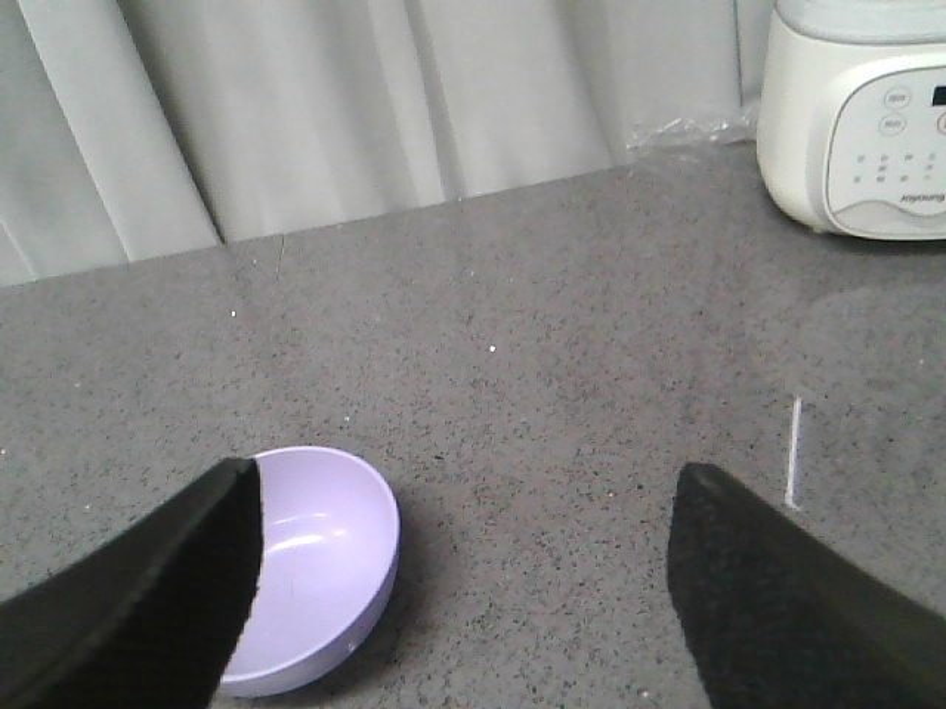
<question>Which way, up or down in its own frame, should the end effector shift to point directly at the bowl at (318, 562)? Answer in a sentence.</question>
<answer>Move the gripper down.</answer>
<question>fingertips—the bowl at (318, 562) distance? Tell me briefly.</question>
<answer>Close to 31.4 cm.</answer>
